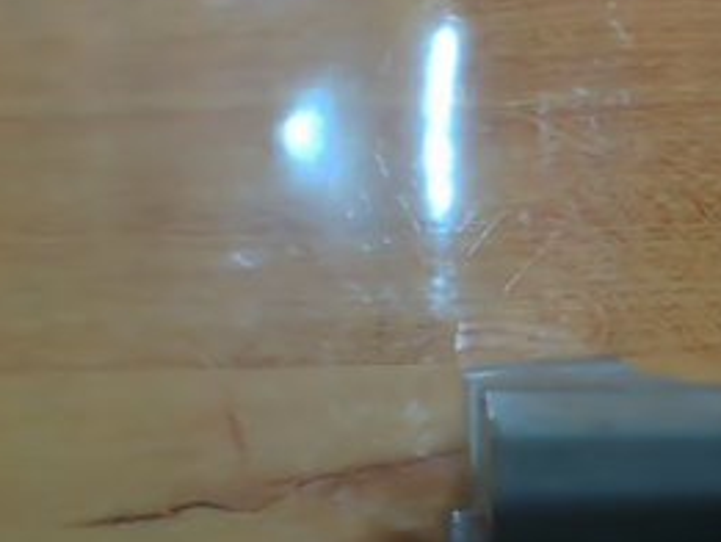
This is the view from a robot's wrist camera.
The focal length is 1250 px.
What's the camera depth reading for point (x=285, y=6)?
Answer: around 50.0 centimeters
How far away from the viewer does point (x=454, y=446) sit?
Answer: around 49.4 centimeters
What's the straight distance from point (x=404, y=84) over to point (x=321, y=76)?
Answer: around 3.3 centimeters
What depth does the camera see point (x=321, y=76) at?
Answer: around 49.9 centimeters
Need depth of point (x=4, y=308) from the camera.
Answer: around 50.5 centimeters
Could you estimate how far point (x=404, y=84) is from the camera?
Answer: around 49.7 centimeters
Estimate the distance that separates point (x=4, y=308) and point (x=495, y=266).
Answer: around 19.4 centimeters
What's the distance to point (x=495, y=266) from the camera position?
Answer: around 49.4 centimeters
